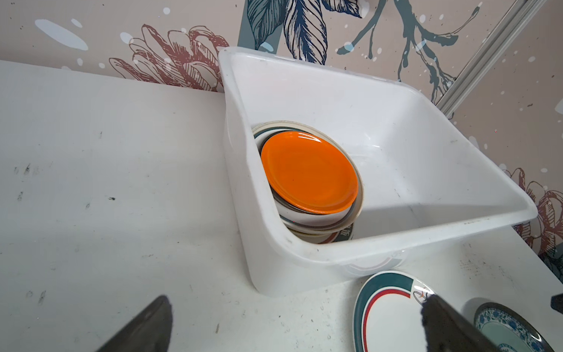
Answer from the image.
**Question:** Give me the depth of point (9, 237). In cm, please. Number only.
**Answer:** 26.8

**Question:** Give me the depth of point (552, 4). In cm, please. Number only.
**Answer:** 52.9

**Question:** Give me the depth of point (507, 344). In cm, please. Number only.
**Answer:** 36.1

**Question:** Give me the depth of point (247, 134). In cm, please. Number only.
**Answer:** 25.0

**Question:** Give me the depth of point (205, 185). In cm, please. Number only.
**Answer:** 38.1

**Question:** Give me the depth of point (80, 291). In cm, please. Number only.
**Answer:** 25.8

**Question:** Give me the direct distance from point (9, 237) to point (247, 134). In cm, please. Number only.
**Answer:** 25.1

